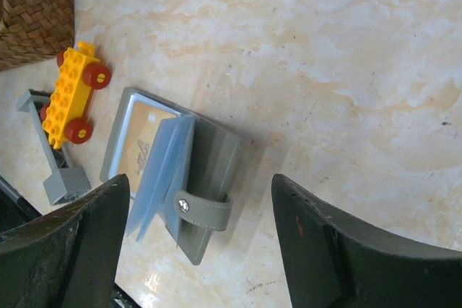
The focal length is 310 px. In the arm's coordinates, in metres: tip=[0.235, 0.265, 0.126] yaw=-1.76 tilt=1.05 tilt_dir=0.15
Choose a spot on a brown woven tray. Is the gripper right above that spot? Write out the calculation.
Brown woven tray: at (1, 37)
Spot straight below the gripper: (272, 174)
Error right in the image ≈ -0.255 m
Error up in the image ≈ 0.135 m
Image right, in the arm's axes = (cos(yaw), sin(yaw)) = (cos(-1.76), sin(-1.76)) = (-0.188, -0.982)
Image up, in the arm's axes = (-sin(yaw), cos(yaw)) = (0.982, -0.188)
Move = error right × image right + error up × image up = -0.255 × (-0.188, -0.982) + 0.135 × (0.982, -0.188) = (0.181, 0.225) m
New position = tip + move = (0.235, 0.265) + (0.181, 0.225) = (0.416, 0.490) m
Length of the move = √(0.181² + 0.225²) = 0.289 m
Lined up (within 0.02 m)? 0.289 ≥ 0.02, so no
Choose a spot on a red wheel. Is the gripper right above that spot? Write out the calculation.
Red wheel: at (97, 73)
Spot straight below the gripper: (272, 174)
Error right in the image ≈ -0.175 m
Error up in the image ≈ 0.100 m
Image right, in the arm's axes = (cos(yaw), sin(yaw)) = (cos(-1.76), sin(-1.76)) = (-0.188, -0.982)
Image up, in the arm's axes = (-sin(yaw), cos(yaw)) = (0.982, -0.188)
Move = error right × image right + error up × image up = -0.175 × (-0.188, -0.982) + 0.100 × (0.982, -0.188) = (0.131, 0.153) m
New position = tip + move = (0.235, 0.265) + (0.131, 0.153) = (0.366, 0.418) m
Length of the move = √(0.131² + 0.153²) = 0.201 m
Lined up (within 0.02 m)? 0.201 ≥ 0.02, so no
